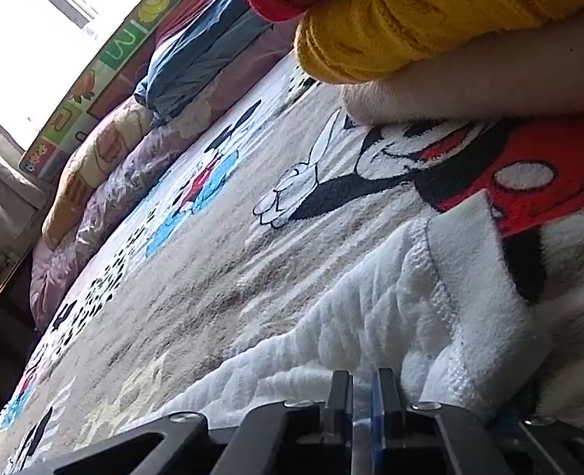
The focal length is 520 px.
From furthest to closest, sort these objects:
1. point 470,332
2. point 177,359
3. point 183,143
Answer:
point 183,143 > point 177,359 > point 470,332

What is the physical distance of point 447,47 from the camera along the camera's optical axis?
186 mm

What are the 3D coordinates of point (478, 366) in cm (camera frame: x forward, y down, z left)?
(10.2, 2.7, -3.9)

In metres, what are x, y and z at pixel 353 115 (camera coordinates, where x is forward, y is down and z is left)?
(0.299, -0.071, -0.035)

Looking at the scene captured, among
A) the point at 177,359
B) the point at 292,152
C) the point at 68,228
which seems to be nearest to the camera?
the point at 177,359

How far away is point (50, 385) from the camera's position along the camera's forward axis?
24.91 inches

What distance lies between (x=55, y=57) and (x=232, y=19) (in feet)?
2.994

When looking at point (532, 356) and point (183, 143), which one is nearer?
point (532, 356)

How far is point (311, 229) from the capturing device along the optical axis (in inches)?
10.71

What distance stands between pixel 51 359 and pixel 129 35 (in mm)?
1083

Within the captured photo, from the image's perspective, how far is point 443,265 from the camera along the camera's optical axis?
0.426ft

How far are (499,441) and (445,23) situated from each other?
0.143 metres

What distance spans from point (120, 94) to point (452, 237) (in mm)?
1650

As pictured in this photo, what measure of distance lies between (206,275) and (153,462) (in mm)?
293

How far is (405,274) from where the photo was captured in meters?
0.137

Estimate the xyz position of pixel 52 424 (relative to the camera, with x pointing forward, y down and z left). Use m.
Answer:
(0.478, 0.187, 0.254)

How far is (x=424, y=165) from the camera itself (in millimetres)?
222

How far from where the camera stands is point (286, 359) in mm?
167

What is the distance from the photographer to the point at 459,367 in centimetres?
10.8

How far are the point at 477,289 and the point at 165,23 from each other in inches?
61.31

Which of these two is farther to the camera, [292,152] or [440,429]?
[292,152]

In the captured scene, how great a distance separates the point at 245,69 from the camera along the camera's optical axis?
1.083m
